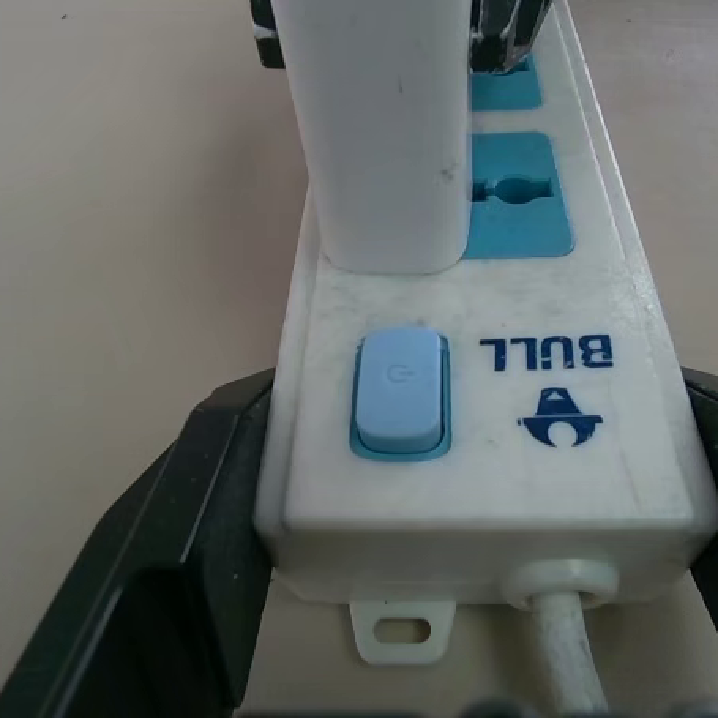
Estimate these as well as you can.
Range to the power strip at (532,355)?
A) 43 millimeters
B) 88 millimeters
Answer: B
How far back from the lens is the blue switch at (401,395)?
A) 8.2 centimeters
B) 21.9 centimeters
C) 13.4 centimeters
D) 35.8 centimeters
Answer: A
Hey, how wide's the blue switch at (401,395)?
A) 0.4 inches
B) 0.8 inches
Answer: A
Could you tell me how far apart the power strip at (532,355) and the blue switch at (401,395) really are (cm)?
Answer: 2.0 centimeters.
